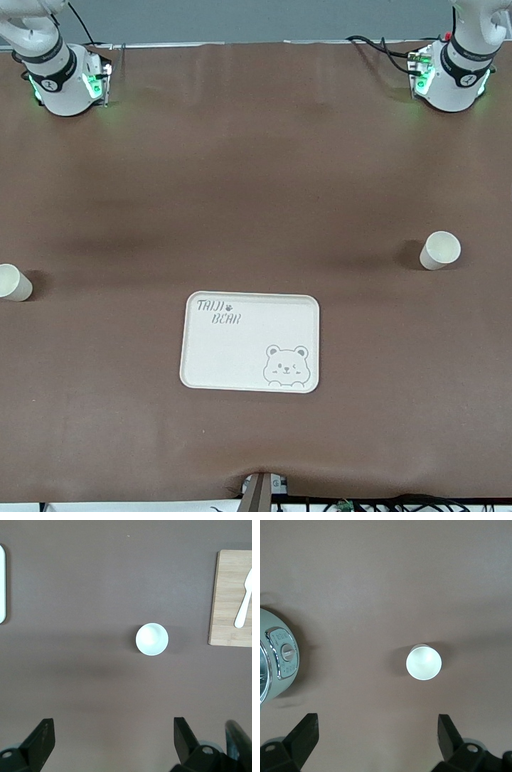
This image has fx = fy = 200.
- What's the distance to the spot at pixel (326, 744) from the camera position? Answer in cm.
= 61.7
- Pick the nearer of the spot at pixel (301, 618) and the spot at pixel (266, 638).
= spot at pixel (266, 638)
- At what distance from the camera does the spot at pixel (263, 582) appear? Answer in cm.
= 52.7
